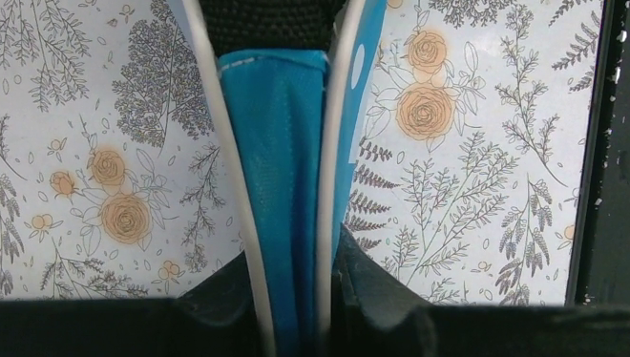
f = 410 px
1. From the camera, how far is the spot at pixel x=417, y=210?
The spot at pixel x=417, y=210 lies at roughly 29.9 cm from the camera.
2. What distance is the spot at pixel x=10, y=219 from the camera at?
The image puts the spot at pixel x=10, y=219 at a depth of 32.0 cm.
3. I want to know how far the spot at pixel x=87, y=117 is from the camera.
The spot at pixel x=87, y=117 lies at roughly 30.6 cm from the camera.
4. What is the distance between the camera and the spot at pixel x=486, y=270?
The depth of the spot at pixel x=486, y=270 is 30.2 cm.
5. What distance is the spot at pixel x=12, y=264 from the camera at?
The depth of the spot at pixel x=12, y=264 is 32.5 cm.
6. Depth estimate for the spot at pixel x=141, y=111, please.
The camera sees the spot at pixel x=141, y=111 at a depth of 30.2 cm.
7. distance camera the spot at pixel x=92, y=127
The camera sees the spot at pixel x=92, y=127 at a depth of 30.6 cm.
